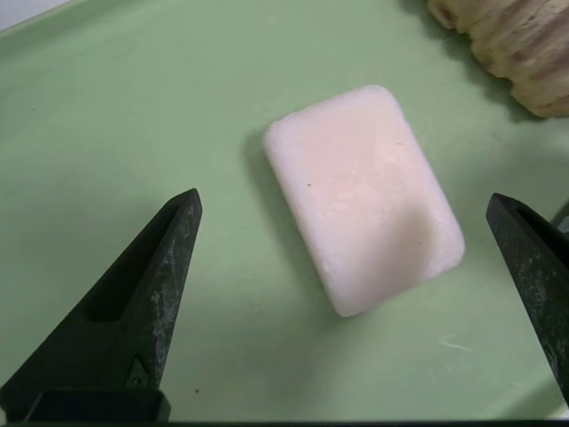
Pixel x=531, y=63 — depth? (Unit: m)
0.165 m
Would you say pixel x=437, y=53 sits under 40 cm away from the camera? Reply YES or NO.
YES
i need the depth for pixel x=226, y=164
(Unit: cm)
18.5 cm
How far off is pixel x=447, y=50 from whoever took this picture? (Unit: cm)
19.4 cm
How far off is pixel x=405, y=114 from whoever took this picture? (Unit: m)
0.188 m
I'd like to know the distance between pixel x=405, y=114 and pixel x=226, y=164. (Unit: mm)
92 mm
